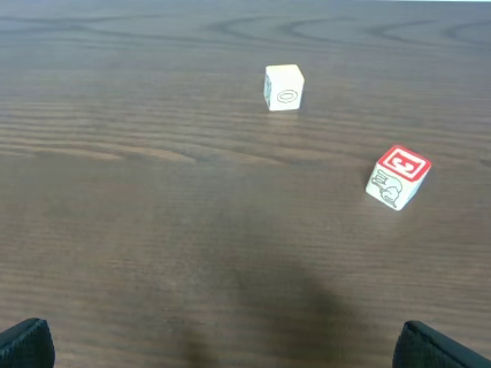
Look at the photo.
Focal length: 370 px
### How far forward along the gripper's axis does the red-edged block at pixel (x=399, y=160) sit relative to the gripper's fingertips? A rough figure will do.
19 cm

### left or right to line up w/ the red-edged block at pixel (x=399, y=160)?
right

